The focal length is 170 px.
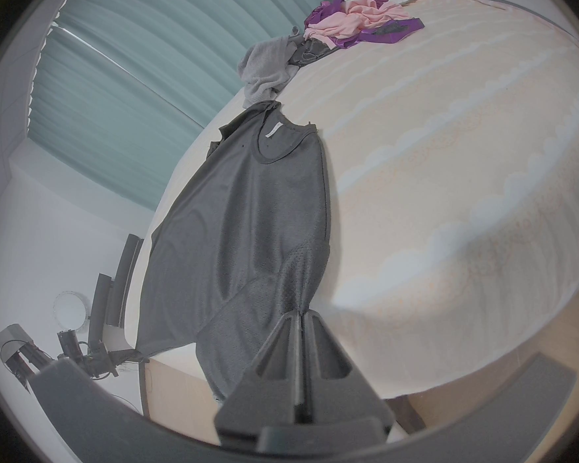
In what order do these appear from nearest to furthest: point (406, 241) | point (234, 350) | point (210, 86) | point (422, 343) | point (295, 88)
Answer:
point (422, 343) < point (406, 241) < point (234, 350) < point (295, 88) < point (210, 86)

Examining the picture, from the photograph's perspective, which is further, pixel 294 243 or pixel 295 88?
pixel 295 88

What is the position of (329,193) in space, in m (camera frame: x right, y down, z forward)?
(0.031, -0.029, 0.130)

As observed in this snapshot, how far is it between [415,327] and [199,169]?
18.28 inches

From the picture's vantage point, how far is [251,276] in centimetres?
13.5

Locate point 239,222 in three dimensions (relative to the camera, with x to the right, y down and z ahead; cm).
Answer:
(-5.6, -1.0, 18.9)

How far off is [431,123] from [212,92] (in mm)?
1756

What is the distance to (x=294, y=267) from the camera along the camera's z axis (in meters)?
0.110

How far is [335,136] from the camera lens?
0.153 m

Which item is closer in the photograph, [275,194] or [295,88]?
[275,194]

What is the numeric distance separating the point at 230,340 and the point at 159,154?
7.226 feet

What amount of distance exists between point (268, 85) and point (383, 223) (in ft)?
1.265

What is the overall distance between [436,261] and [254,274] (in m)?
0.121

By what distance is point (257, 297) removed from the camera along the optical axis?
122 millimetres

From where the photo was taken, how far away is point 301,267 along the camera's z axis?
0.107 m

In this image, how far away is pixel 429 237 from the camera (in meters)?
0.075

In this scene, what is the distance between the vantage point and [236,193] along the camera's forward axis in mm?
216

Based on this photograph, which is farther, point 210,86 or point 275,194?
point 210,86

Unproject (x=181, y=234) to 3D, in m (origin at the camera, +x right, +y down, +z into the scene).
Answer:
(-0.229, 0.007, 0.329)

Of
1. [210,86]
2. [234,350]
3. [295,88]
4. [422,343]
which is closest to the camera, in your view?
[422,343]

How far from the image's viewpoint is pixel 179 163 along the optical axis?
3.892 feet

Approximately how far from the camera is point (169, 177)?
5.975 feet
